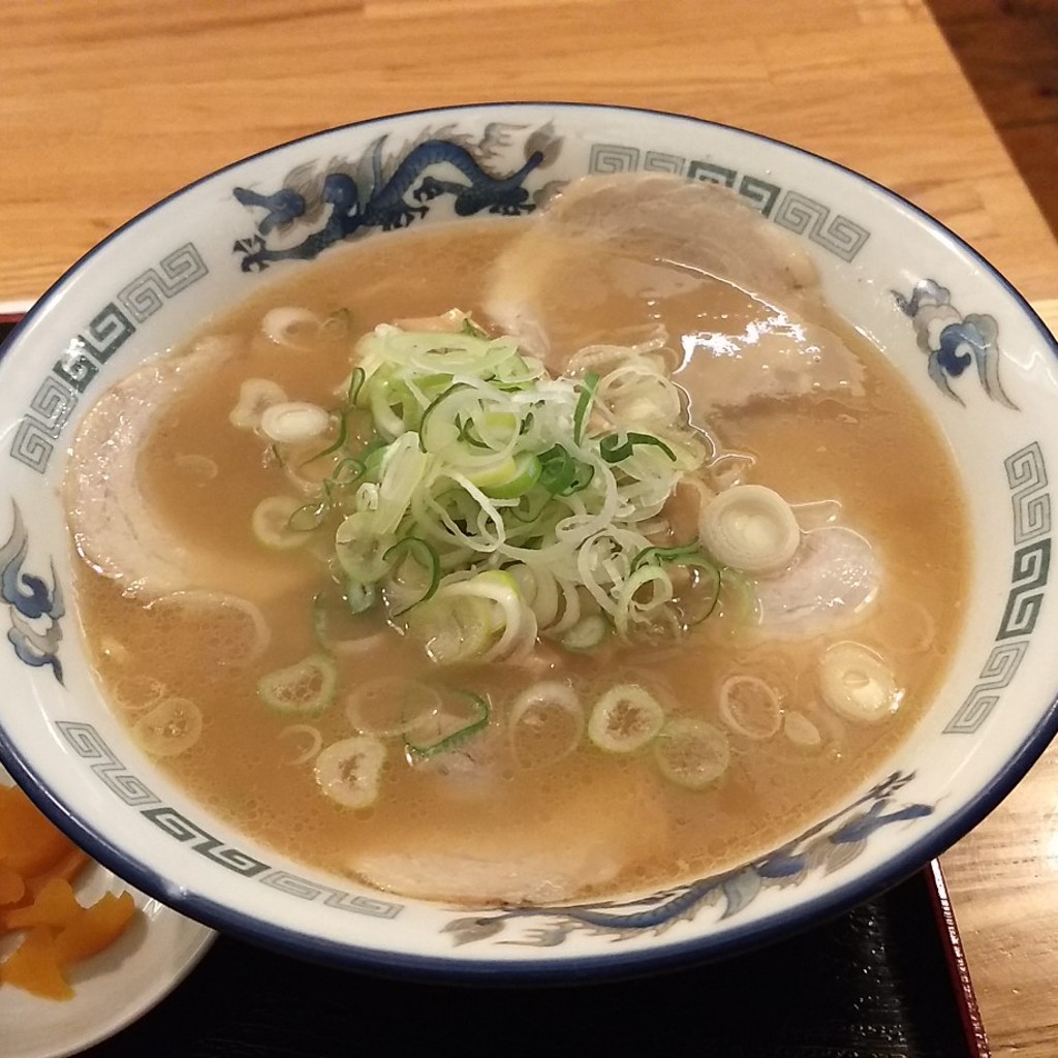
the sliced green onion @ (750, 529) how wide
Give it in centimeters. Tell me briefly.
My estimate is 1.9 cm.
I'm wondering how far the sliced green onion @ (750, 529) is from the chashu pork slice @ (678, 273). Give it in centimeters. Tell me briefly.
The distance is about 7.7 cm.
longest dimension the chashu pork slice @ (678, 273)
Give it in centimeters. Tell me briefly.
I'd put the chashu pork slice @ (678, 273) at 7.8 cm.
How far back from the lens is the chashu pork slice @ (678, 273) in centimeters? Tell me briefly.
About 35.1 cm.
